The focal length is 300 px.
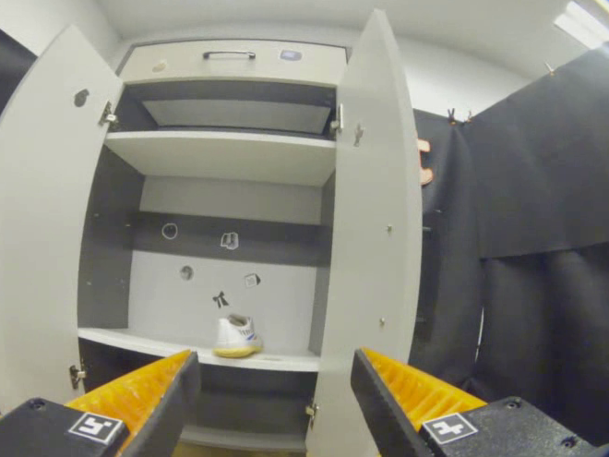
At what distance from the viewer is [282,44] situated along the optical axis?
1.851 ft

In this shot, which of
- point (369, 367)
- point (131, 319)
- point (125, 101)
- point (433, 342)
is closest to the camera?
point (369, 367)

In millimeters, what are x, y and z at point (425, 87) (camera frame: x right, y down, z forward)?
(678, -865, 1338)

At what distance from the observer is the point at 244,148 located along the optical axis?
566 millimetres

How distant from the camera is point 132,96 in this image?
0.546 meters

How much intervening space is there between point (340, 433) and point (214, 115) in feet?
2.606

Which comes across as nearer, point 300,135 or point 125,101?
point 125,101

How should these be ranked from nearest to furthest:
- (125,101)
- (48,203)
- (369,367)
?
1. (369,367)
2. (48,203)
3. (125,101)

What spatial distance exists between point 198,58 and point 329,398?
2.544 feet

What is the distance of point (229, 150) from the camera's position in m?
0.573

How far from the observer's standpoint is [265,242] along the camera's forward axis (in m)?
0.755

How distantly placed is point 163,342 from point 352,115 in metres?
0.615

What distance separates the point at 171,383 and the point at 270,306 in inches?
25.18

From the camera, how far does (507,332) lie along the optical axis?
83.8cm

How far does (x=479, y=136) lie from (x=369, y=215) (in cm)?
116.1

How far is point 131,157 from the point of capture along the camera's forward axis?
582 millimetres

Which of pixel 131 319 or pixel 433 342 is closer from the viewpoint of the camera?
pixel 131 319

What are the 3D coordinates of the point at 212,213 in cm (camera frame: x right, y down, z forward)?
(-24.2, -4.6, 75.5)

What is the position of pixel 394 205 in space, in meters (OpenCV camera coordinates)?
(0.085, -0.025, 0.269)

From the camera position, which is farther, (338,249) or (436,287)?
(436,287)

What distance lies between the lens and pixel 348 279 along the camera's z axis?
15.05 inches

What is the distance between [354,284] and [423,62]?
176.5cm

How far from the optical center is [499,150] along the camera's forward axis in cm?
99.8
